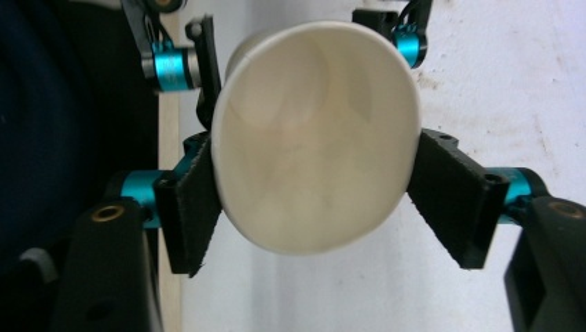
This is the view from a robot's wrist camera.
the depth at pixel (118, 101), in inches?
About 11.8 inches.
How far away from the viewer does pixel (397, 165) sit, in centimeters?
About 10.2 centimeters.
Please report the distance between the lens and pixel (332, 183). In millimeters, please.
About 115 millimeters.
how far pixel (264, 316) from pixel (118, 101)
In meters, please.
About 0.252 meters.
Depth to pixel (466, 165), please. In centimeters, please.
About 7.7 centimeters.
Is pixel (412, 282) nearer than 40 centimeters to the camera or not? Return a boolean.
True
